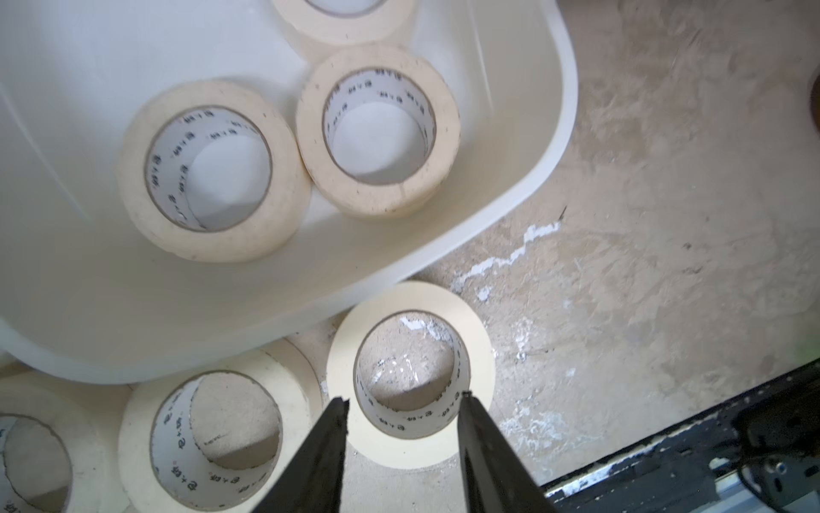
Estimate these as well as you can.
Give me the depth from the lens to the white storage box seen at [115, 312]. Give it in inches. Looks like 6.6 in.
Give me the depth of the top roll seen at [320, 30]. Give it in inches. Looks like 8.0 in.
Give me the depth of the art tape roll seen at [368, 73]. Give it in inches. Looks like 8.2 in.
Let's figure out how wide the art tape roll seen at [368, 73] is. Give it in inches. Around 4.5 in across.
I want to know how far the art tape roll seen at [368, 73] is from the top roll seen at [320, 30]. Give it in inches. About 1.7 in, straight-line.
